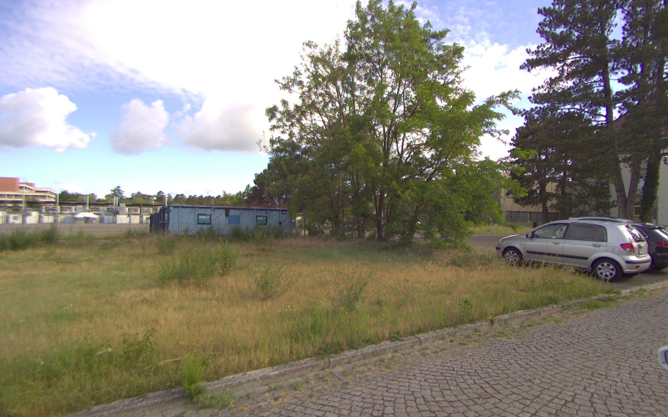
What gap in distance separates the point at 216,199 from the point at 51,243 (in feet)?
22.9

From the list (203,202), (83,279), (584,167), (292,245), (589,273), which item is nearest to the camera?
(83,279)

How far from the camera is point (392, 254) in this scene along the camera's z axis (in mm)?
11277

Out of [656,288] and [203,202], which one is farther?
[203,202]

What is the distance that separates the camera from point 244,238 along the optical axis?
16.5 metres

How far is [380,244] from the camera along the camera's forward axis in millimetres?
12677

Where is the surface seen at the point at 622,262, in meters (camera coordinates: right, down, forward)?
(7.14, 1.28, 8.70)

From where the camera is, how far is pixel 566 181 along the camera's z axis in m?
46.8

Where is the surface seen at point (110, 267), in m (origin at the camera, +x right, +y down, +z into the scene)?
(-6.11, 1.56, 9.63)

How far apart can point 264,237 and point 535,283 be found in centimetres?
920

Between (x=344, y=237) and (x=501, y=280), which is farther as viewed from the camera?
(x=344, y=237)

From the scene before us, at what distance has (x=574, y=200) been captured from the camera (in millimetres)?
45762

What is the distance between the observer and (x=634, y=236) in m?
9.60

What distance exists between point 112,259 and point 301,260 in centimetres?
591

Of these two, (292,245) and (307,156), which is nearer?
(292,245)

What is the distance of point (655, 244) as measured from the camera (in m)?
10.1

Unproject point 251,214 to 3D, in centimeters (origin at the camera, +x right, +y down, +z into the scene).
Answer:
(-440, 31, 1873)

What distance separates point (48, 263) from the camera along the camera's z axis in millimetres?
10524

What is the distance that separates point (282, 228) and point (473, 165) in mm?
11410

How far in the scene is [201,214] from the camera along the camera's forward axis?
17.3 meters

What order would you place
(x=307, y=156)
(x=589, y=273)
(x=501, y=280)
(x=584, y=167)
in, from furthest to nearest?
(x=584, y=167), (x=307, y=156), (x=589, y=273), (x=501, y=280)

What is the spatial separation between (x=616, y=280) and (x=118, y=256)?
1419 cm

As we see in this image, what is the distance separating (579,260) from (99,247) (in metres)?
15.5
